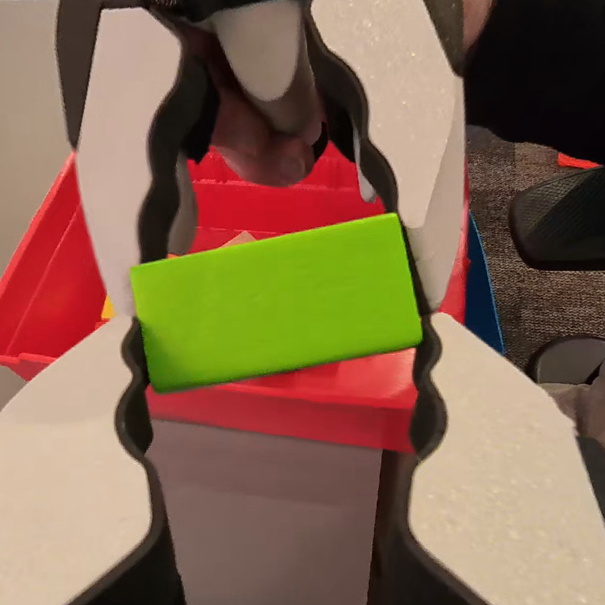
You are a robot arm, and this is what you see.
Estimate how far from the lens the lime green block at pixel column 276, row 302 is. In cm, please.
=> 11.9 cm
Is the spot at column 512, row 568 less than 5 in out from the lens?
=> yep
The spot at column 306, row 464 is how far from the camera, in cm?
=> 36.2 cm
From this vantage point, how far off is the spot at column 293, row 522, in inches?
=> 13.4 in
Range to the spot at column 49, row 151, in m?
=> 0.584 m
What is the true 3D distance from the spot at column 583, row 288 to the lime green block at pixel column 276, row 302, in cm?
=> 131.2 cm
